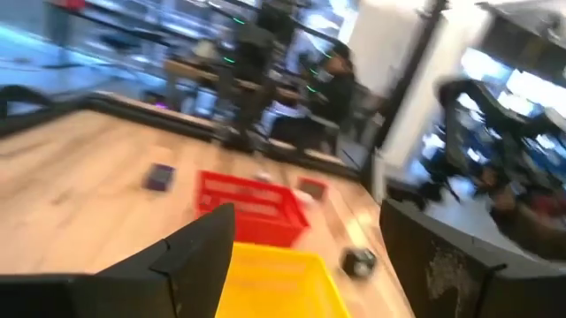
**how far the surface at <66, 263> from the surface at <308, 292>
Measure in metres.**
The direct distance between the surface at <66, 263> and the surface at <308, 292> works out to 0.246 metres.

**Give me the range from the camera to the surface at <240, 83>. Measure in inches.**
From where the picture was taken, the surface at <240, 83> is about 19.0 inches away.

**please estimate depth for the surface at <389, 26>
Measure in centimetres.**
The estimated depth of the surface at <389, 26> from the camera is 294.8 centimetres.

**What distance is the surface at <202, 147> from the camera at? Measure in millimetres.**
The surface at <202, 147> appears at a camera distance of 670 millimetres.

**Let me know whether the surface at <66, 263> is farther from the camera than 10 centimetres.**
Yes.

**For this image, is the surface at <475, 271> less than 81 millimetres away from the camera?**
Yes.

